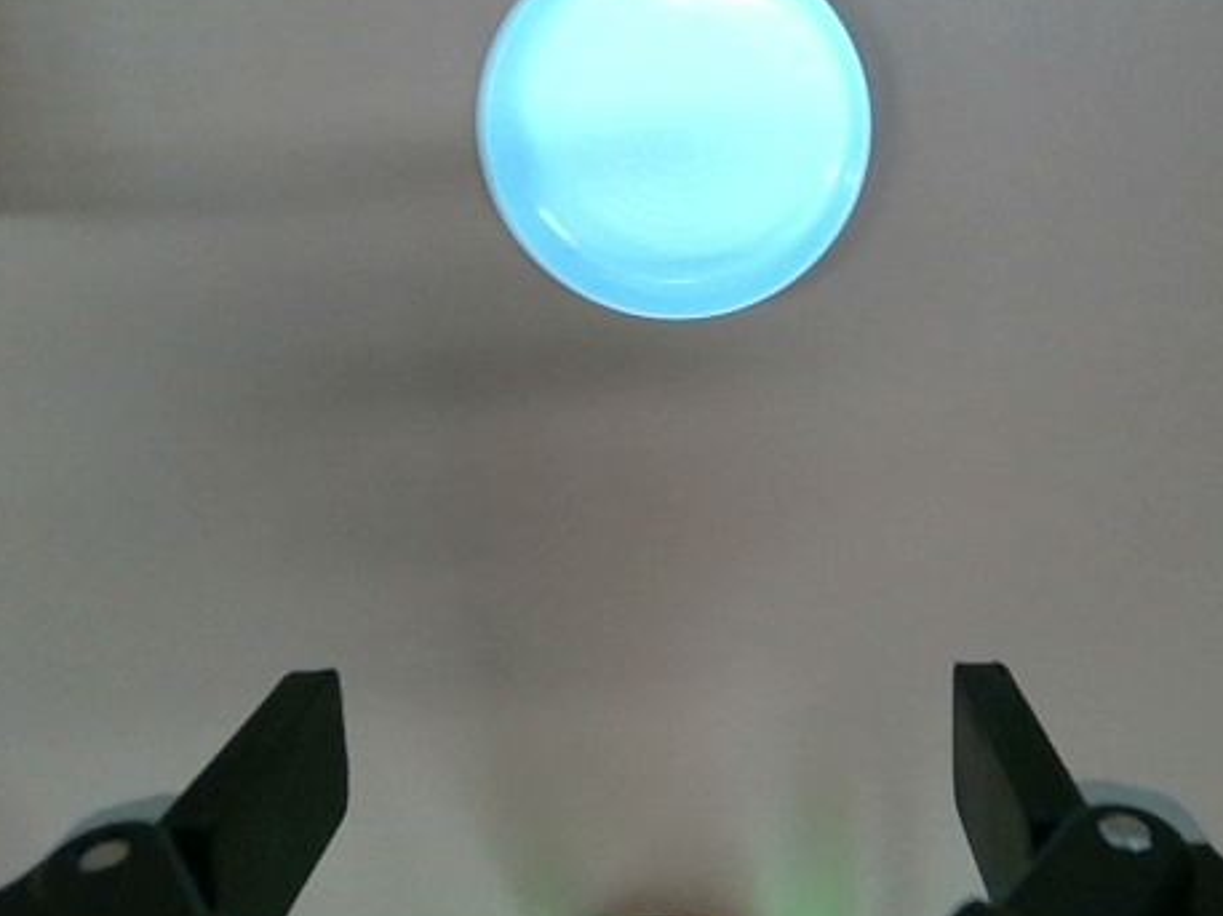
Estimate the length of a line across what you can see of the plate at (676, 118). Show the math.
Physical size ≈ 19.0 cm
Opposite edges: (476, 124), (871, 124)
Apparent size = 871 - 476 = 395 px
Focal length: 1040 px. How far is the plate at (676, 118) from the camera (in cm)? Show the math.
Depth = focal length · physical size / apparent size = 1040 · 19.0 / 395 = 50.0 cm
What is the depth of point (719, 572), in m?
0.578
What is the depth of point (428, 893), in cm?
64.9
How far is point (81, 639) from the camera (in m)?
0.597
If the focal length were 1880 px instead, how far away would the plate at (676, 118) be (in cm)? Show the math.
Depth = focal length · physical size / apparent size = 1880 · 19.0 / 395 = 90.4 cm
